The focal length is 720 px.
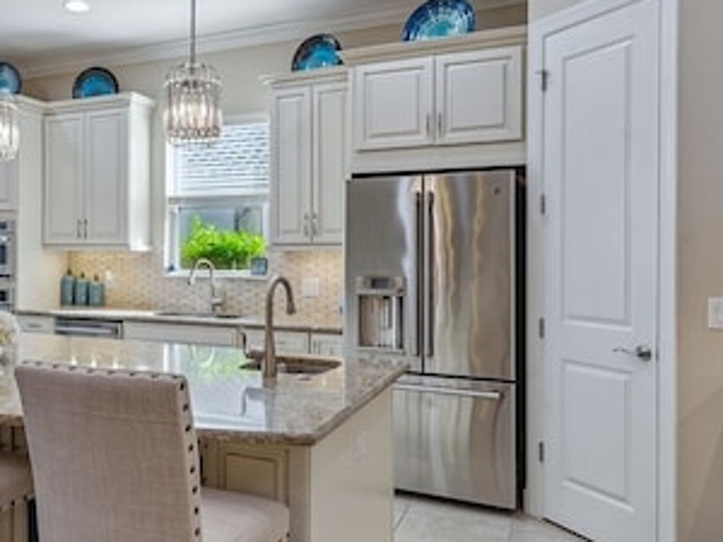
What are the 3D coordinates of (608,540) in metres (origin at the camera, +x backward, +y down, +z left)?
(-3.51, 1.18, -1.04)

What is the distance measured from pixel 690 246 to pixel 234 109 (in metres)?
3.03

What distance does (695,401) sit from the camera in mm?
3210

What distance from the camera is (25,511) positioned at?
226 cm

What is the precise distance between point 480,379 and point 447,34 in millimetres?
1935

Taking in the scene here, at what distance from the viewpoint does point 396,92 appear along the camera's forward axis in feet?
13.6

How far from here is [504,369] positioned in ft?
12.7

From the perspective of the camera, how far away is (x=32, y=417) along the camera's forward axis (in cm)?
151

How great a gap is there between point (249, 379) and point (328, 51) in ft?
9.78

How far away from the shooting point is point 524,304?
12.9 feet

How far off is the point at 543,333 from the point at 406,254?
0.77 meters

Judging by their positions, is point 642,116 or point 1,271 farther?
point 1,271

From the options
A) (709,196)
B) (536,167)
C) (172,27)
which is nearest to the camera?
(709,196)

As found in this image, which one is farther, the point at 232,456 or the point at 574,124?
the point at 574,124

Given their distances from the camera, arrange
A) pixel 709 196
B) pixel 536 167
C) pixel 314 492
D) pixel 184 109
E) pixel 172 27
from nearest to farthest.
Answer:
pixel 314 492 → pixel 184 109 → pixel 709 196 → pixel 536 167 → pixel 172 27

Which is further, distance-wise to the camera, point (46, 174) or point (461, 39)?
point (46, 174)

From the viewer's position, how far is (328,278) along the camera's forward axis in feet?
15.9

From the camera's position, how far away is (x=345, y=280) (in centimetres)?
411

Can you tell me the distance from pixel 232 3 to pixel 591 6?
2.08m

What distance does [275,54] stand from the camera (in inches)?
196

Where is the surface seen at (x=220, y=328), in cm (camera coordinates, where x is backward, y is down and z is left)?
(-447, 36, 90)

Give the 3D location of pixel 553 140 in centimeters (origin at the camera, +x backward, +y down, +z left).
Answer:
(-373, -63, -88)

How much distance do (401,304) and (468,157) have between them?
0.87 meters
